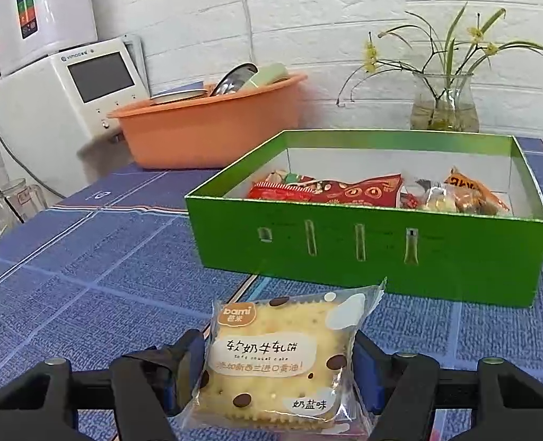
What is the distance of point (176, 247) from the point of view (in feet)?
1.290

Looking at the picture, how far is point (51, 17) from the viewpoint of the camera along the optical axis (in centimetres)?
67.5

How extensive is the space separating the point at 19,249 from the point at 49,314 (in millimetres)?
209

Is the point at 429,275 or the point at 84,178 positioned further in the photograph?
the point at 84,178

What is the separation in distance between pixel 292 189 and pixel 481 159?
0.693 ft

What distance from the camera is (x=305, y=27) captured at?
681mm

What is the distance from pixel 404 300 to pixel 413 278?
18mm

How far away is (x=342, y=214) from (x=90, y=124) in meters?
0.658

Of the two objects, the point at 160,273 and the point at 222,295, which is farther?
the point at 160,273

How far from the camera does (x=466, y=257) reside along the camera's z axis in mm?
233

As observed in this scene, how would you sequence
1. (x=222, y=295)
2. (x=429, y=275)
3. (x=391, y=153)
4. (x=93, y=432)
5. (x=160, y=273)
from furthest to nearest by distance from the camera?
(x=391, y=153) → (x=160, y=273) → (x=222, y=295) → (x=429, y=275) → (x=93, y=432)

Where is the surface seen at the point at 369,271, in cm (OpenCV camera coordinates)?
(6.9, 3.5, 27.2)

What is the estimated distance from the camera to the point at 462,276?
0.240 m

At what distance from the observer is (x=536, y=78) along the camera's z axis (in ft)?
1.748

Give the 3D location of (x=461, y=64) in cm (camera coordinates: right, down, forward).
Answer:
(28.3, -23.8, 51.5)

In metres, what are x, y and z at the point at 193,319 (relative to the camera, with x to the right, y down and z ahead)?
(-0.058, 0.073, 0.282)

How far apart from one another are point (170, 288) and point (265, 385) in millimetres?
226

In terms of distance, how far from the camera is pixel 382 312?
257mm

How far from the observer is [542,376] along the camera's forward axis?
176 millimetres

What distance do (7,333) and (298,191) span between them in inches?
12.04

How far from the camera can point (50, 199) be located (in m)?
0.867

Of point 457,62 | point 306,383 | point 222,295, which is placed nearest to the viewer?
point 306,383

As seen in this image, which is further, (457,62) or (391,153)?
(457,62)
